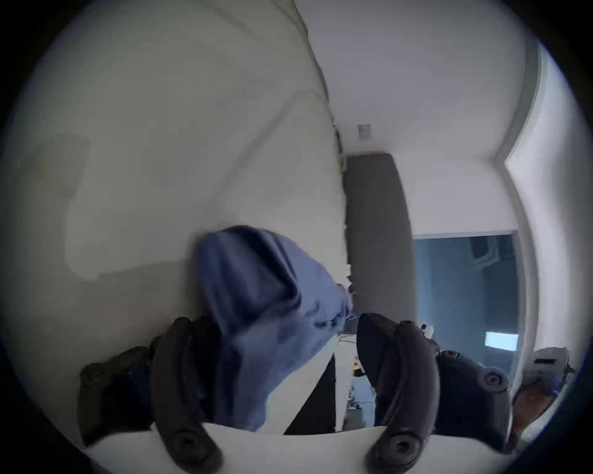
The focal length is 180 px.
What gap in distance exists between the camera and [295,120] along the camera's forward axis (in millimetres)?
270

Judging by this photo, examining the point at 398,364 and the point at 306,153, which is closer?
the point at 398,364

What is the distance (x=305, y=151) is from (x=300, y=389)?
0.437 metres

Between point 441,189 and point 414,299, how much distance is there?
1.096 meters

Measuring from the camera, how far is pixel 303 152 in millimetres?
310

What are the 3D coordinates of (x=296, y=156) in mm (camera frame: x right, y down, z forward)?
(0, -130, 265)

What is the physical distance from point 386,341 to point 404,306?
94.1cm

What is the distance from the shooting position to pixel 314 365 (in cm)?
29.0

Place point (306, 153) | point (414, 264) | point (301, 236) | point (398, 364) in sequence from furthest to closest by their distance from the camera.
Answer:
1. point (414, 264)
2. point (306, 153)
3. point (301, 236)
4. point (398, 364)

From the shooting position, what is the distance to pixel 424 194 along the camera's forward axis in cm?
122.0

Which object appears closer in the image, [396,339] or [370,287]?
[396,339]

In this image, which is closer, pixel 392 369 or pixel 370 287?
pixel 392 369

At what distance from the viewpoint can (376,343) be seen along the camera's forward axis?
2.84 inches

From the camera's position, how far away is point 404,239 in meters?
0.889

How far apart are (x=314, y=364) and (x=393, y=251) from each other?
2.612 feet

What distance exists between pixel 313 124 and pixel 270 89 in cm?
33.6

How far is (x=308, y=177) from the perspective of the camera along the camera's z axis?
0.340 m

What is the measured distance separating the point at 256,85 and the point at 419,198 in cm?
153.4

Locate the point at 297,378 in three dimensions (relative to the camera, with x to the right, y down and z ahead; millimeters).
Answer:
(1, 215, 212)

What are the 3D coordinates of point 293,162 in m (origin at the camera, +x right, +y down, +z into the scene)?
(-0.005, -0.113, 0.249)

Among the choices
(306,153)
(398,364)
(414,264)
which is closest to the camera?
(398,364)

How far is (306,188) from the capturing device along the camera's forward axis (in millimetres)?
319

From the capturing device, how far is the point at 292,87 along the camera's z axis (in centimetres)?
25.6
